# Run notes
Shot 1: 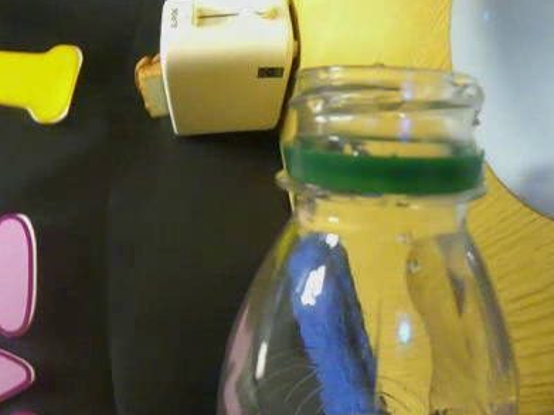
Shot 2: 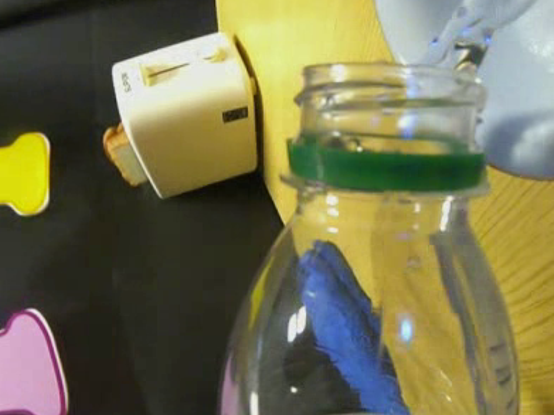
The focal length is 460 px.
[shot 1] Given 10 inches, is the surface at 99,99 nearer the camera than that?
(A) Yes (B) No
B
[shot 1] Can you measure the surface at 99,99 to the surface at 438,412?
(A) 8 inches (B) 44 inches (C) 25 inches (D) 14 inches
C
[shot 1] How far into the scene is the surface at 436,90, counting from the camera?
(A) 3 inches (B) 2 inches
A
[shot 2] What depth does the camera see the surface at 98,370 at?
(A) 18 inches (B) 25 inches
A
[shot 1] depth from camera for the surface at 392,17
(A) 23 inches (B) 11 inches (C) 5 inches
B
